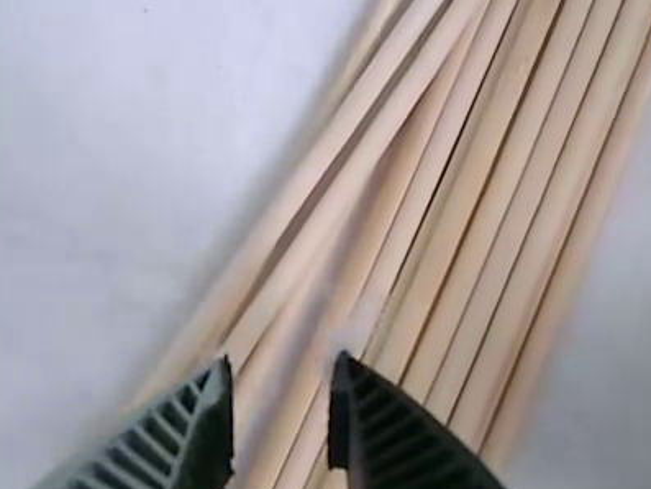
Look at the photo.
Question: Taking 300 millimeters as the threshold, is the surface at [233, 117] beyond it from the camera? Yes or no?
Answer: No.

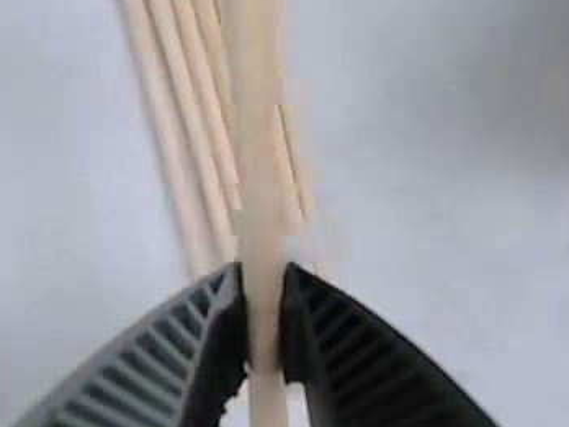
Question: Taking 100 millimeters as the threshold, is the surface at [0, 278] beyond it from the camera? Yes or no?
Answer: Yes.

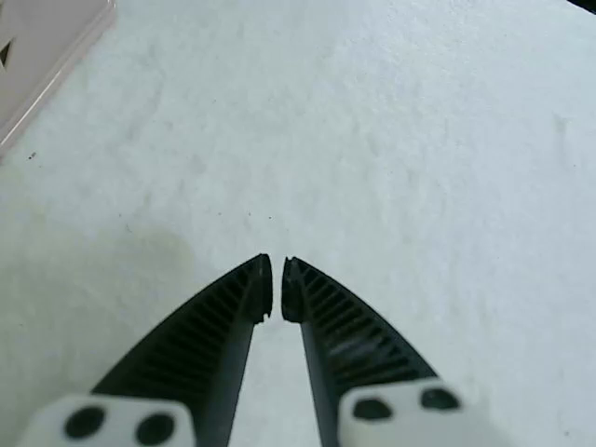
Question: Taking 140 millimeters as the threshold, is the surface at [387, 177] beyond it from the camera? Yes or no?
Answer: Yes.

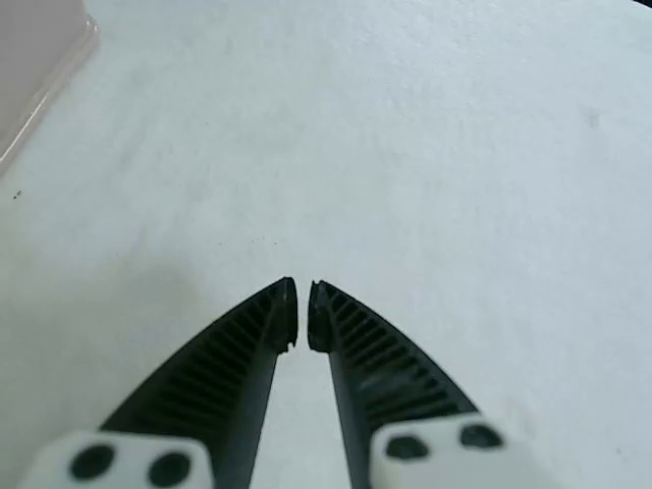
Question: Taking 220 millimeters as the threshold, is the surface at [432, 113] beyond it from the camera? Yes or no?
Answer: Yes.

